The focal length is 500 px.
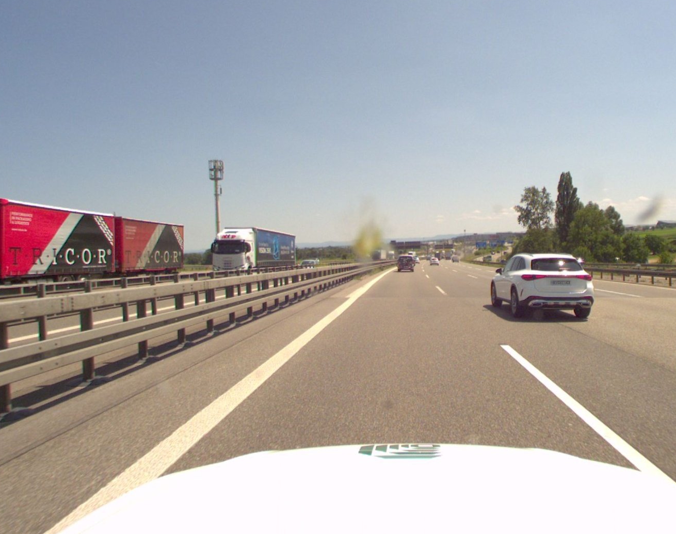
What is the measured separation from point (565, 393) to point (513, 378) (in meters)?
0.78

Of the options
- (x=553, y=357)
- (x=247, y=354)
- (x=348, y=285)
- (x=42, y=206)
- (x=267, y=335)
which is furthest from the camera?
(x=348, y=285)

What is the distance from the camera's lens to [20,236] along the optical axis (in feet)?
75.3

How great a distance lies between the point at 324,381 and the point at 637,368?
13.8ft

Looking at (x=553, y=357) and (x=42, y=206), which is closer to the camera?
(x=553, y=357)

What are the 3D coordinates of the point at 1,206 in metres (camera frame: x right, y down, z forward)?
(-14.27, -2.60, 23.25)

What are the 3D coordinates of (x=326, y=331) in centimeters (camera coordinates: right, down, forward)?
(-17, 132, 1057)

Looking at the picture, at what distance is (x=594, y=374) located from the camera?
20.0 ft

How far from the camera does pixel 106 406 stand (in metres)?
5.55

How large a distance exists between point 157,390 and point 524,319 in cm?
827

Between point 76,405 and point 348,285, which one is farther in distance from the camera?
point 348,285

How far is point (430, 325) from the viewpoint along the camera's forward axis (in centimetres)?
1093

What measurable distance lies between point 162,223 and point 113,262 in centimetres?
605

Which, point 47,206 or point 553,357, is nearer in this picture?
point 553,357

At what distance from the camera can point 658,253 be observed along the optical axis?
6146 centimetres

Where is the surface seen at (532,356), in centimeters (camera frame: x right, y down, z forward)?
(299, 135, 737)

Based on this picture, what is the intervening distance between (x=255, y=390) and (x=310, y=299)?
12829 millimetres

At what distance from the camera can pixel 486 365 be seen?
22.6 feet

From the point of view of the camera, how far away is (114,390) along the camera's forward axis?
6299mm

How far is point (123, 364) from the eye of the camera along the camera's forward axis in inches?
308

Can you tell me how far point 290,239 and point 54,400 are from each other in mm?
46509

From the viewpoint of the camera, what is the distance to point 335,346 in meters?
8.70

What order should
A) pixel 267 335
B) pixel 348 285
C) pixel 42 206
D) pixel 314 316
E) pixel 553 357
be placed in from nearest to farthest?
pixel 553 357
pixel 267 335
pixel 314 316
pixel 42 206
pixel 348 285
